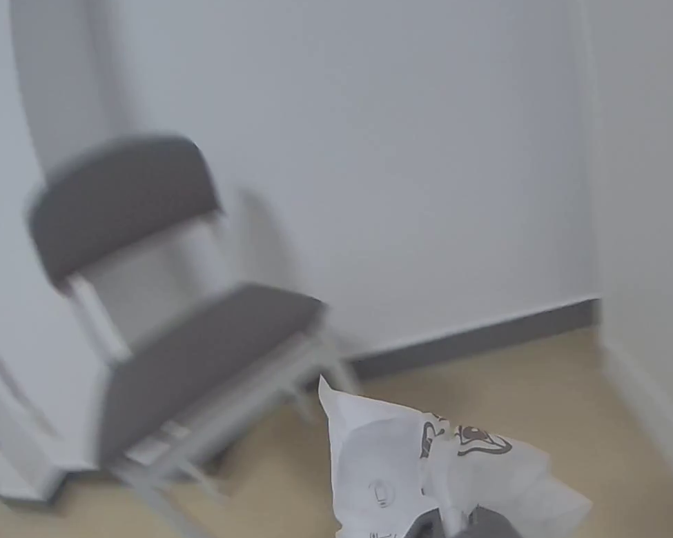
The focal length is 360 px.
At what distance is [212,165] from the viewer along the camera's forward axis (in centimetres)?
92.8

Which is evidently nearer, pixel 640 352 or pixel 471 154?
pixel 640 352

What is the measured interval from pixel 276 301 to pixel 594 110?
0.639 m

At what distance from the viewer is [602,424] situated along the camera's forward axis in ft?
1.880

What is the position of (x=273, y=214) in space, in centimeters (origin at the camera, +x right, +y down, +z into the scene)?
(-15.9, -13.7, 93.7)

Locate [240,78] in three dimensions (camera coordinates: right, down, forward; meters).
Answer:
(-0.245, -0.447, 0.840)

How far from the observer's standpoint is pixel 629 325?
49.1cm

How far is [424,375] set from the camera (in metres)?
0.989

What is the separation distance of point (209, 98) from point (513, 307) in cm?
94.7

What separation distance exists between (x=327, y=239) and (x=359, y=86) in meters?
0.370

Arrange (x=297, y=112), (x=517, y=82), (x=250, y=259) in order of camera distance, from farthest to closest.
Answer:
1. (x=250, y=259)
2. (x=297, y=112)
3. (x=517, y=82)

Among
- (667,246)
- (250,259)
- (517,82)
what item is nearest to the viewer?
(667,246)

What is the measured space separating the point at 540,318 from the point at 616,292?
1.185 feet

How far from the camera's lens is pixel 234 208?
0.954m

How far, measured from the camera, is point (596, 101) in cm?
48.7

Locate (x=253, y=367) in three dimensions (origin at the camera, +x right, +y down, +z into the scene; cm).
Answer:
(-11.6, 12.9, 48.9)

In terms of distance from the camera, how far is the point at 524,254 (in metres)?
0.834

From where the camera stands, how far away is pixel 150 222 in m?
0.739

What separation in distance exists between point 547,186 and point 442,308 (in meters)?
0.422

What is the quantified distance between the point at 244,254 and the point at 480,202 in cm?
61.9

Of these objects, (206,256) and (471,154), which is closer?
(471,154)

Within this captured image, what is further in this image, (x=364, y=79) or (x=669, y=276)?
(x=364, y=79)

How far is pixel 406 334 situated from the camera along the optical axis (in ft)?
3.214
